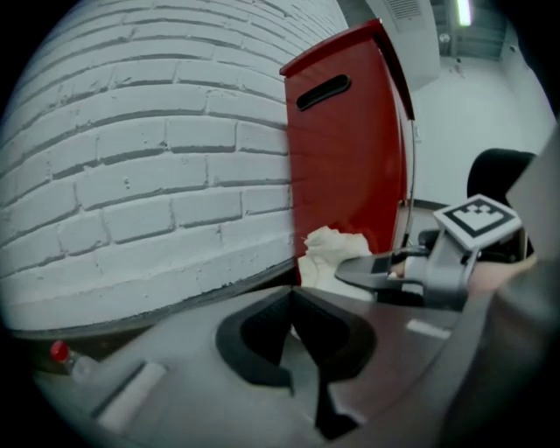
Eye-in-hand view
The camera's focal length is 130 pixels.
Question: Please determine whether the point at (255, 210) is closer to the camera than the point at (172, 195).
Answer: Nope.

Question: Camera distance of the point at (195, 171), in inches? Just the number.
Answer: 7

Question: Which one is more in the foreground, the point at (276, 164) or the point at (178, 259)?
Answer: point at (178, 259)

